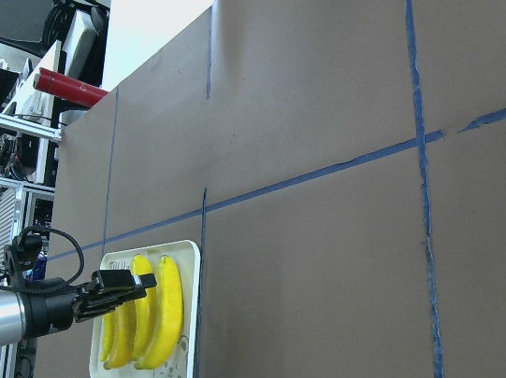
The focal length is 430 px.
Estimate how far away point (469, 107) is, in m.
0.422
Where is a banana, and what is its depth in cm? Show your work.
Pixel: (169, 294)
Edges: (153, 368), (177, 268)
Span in pixels = √((177 − 153)² + (368 − 268)²) = 103 px
Real span ≈ 16.5 cm
Depth = focal length × real span / span in pixels = 430 × 16.5 / 103 = 68.9 cm
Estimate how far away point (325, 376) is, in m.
0.492
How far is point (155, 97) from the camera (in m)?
0.922
